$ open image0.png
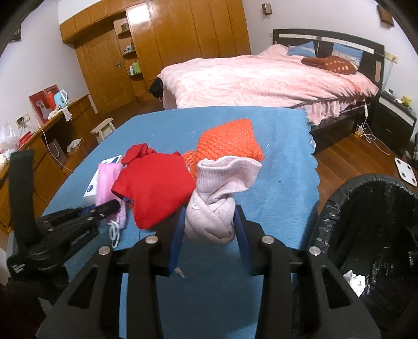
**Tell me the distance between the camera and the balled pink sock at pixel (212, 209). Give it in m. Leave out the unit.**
0.110

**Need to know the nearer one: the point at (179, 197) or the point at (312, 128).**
point at (179, 197)

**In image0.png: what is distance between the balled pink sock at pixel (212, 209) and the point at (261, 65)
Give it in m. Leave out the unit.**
1.224

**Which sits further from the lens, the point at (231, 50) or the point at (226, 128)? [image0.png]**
point at (231, 50)

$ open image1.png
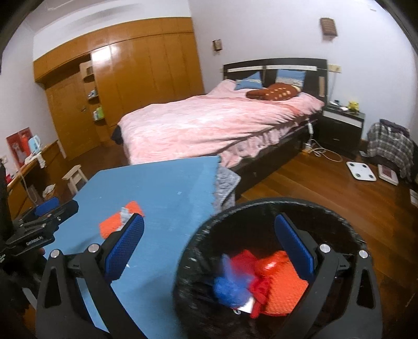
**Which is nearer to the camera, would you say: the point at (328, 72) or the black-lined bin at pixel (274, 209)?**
black-lined bin at pixel (274, 209)

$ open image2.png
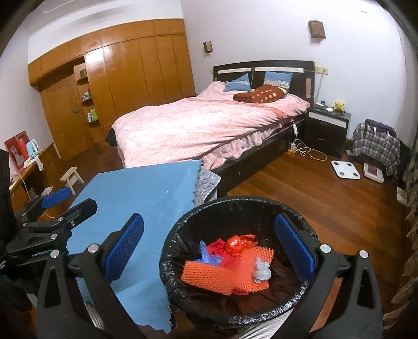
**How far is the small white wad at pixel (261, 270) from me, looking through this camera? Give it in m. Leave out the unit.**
0.325

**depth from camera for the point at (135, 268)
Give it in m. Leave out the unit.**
0.298

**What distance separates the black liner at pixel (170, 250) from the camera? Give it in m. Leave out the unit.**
0.305

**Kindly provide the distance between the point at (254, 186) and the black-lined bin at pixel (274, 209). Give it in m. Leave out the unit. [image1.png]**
0.867

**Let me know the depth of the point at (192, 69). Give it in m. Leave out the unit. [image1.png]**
3.092

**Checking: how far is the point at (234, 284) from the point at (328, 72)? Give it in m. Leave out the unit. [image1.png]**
2.160

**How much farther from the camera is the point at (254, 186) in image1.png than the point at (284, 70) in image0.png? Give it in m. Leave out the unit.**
0.426

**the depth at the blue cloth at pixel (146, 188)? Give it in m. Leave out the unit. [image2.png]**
0.564

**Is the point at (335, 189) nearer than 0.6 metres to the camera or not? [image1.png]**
No

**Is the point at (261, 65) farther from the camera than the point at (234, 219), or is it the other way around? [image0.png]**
point at (261, 65)

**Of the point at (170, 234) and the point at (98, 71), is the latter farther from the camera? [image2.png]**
Yes

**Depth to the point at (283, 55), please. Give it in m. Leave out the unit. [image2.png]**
1.573

